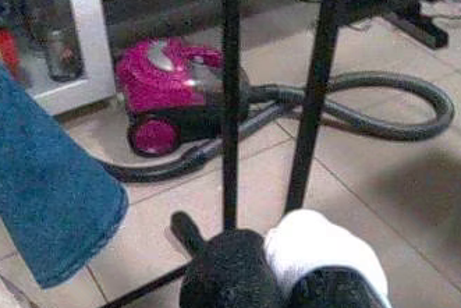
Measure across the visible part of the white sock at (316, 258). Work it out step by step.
Physical span: about 1.8 cm
Endpoints: (264, 247), (384, 273)
Span in pixels = sqrt((384 - 264)^2 + (273 - 247)^2) = 123 px
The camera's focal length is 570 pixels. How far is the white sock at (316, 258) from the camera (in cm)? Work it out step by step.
Distance from the camera = focal length * physical span / span in pixels = 570 * 1.8 / 123 = 8.3 cm
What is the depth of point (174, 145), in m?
1.165
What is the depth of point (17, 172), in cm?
39.3
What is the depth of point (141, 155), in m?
1.177
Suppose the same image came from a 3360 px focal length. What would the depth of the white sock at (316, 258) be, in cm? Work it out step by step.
Distance from the camera = focal length * physical span / span in pixels = 3360 * 1.8 / 123 = 49.2 cm
